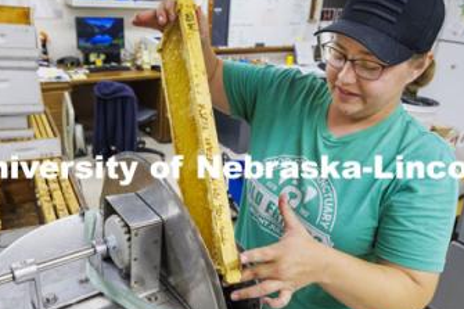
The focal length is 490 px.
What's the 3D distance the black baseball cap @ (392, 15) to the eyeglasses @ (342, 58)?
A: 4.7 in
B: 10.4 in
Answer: A
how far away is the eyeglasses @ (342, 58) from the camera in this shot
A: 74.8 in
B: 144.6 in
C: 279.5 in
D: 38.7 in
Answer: D
